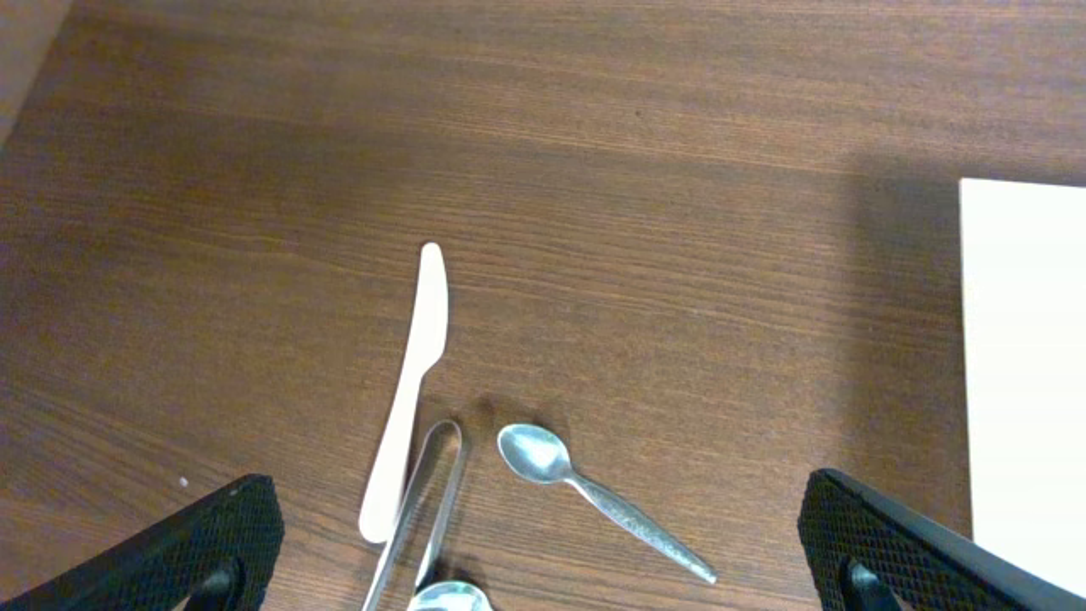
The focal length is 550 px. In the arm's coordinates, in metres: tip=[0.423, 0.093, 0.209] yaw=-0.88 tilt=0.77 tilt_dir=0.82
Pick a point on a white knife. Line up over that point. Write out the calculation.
White knife: at (382, 498)
Spot straight below the gripper: (592, 486)
Offset right in the image ~ -0.119 m
Offset up in the image ~ -0.008 m
Image right, in the arm's axes = (cos(yaw), sin(yaw)) = (cos(-0.88), sin(-0.88)) = (0.637, -0.771)
Image up, in the arm's axes = (-sin(yaw), cos(yaw)) = (0.771, 0.637)
Move = offset right * image right + offset up * image up = -0.119 * (0.637, -0.771) + (-0.008) * (0.771, 0.637) = (-0.082, 0.087) m
New position = tip + move = (0.423, 0.093) + (-0.082, 0.087) = (0.341, 0.180) m
Length of the move = sqrt((-0.082)**2 + 0.087**2) = 0.120 m
Lined up already (within 0.02 m)? 0.120 >= 0.02, so no
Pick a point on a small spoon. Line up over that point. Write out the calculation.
Small spoon: at (533, 450)
Spot straight below the gripper: (592, 486)
Offset right in the image ~ -0.032 m
Offset up in the image ~ 0.019 m
Image right, in the arm's axes = (cos(yaw), sin(yaw)) = (cos(-0.88), sin(-0.88)) = (0.637, -0.771)
Image up, in the arm's axes = (-sin(yaw), cos(yaw)) = (0.771, 0.637)
Move = offset right * image right + offset up * image up = -0.032 * (0.637, -0.771) + 0.019 * (0.771, 0.637) = (-0.006, 0.037) m
New position = tip + move = (0.423, 0.093) + (-0.006, 0.037) = (0.417, 0.130) m
Length of the move = sqrt((-0.006)**2 + 0.037**2) = 0.037 m
Lined up already (within 0.02 m)? 0.037 >= 0.02, so no
